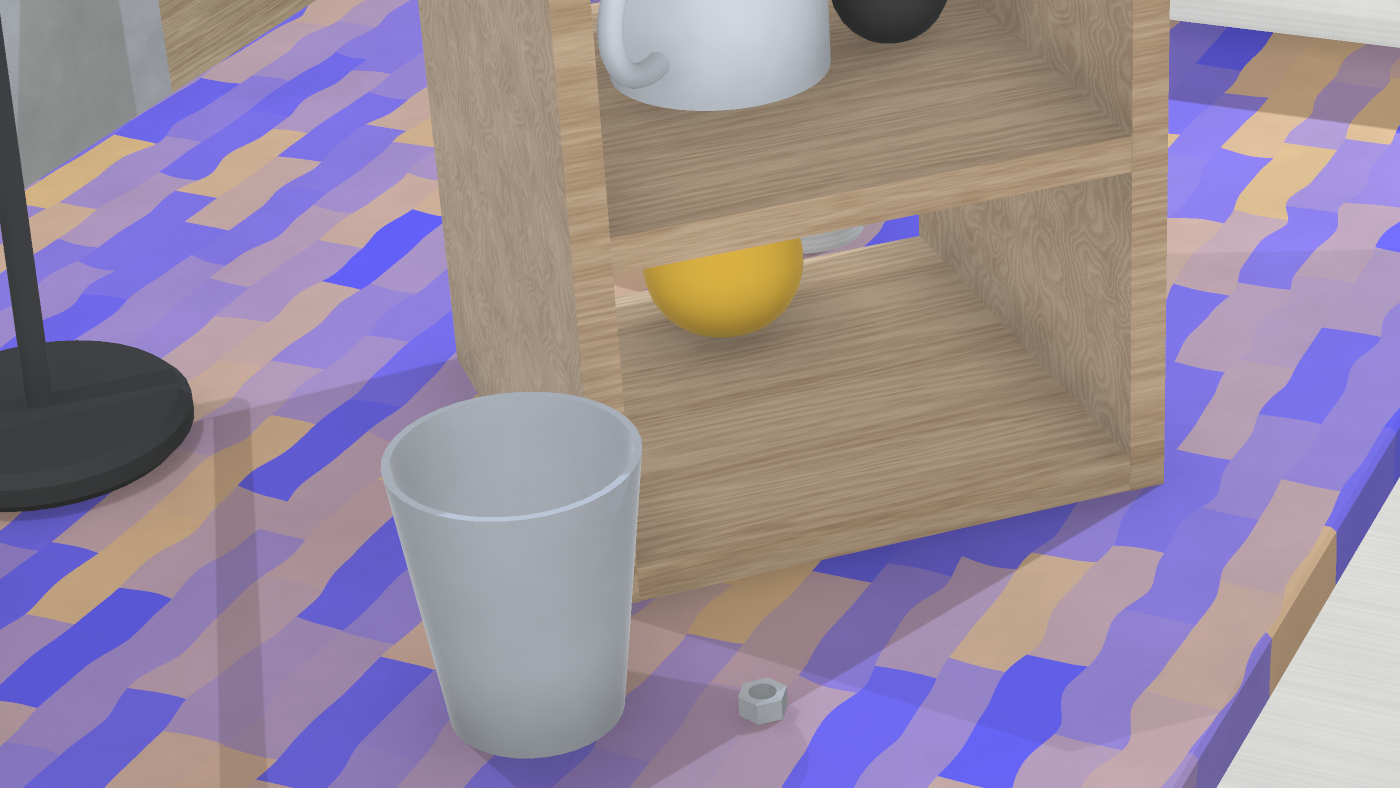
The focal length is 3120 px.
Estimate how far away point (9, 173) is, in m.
1.31
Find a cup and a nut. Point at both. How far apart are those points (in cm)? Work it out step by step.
Cup: pixel (523, 578), depth ≈ 106.8 cm
Nut: pixel (763, 701), depth ≈ 112.3 cm
Difference across the image ≈ 9.6 cm
Depth difference = 112.3 - 106.8 = 5.5 cm
Straight-line distance = √(difference across the image² + depth difference²) = √(9.6² + 5.5²) = 11.1 cm
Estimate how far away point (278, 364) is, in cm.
139.7
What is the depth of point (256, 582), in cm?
123.3
